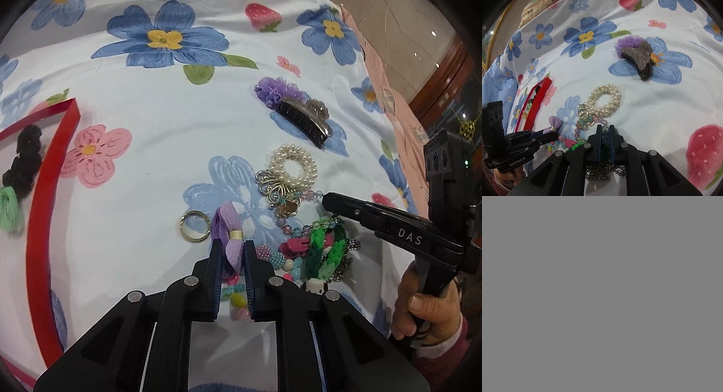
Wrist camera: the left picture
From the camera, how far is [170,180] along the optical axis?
5.86 inches

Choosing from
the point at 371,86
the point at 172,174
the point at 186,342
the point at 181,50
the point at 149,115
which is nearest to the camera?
the point at 186,342

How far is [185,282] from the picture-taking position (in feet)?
0.26

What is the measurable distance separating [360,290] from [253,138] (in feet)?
0.66

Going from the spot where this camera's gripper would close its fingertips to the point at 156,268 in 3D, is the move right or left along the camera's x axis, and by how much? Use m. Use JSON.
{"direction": "left", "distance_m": 0.052}

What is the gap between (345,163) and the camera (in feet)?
0.79

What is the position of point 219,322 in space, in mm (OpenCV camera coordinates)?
(-9, 84, 106)

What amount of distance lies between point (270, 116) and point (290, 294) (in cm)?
22.6

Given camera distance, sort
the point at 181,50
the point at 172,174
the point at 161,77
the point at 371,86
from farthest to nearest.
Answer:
1. the point at 371,86
2. the point at 181,50
3. the point at 161,77
4. the point at 172,174

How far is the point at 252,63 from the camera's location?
0.31 m

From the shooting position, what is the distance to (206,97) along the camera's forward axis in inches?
8.33

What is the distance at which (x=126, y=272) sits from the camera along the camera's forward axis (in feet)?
0.35

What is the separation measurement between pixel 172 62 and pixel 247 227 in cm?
28.2

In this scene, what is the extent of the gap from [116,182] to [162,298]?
0.354ft

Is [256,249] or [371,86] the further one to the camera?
[371,86]

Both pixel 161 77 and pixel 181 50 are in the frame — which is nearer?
pixel 161 77

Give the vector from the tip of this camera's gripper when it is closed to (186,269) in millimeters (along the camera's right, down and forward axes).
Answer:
(-32, 15, -10)

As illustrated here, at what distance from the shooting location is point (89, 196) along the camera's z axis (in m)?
0.12

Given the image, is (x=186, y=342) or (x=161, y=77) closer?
(x=186, y=342)

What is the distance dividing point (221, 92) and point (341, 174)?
0.661 feet

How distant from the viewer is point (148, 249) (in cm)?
11.9

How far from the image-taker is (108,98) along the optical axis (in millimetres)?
167

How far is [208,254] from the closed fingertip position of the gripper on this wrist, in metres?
0.02

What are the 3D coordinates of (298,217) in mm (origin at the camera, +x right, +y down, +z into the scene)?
(64, 19, 170)

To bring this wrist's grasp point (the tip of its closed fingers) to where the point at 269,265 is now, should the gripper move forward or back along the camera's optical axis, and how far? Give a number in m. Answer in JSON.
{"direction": "back", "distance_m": 0.036}

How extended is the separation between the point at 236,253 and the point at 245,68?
1.090ft

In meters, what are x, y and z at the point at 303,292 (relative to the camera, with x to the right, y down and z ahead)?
(0.033, 0.044, 0.074)
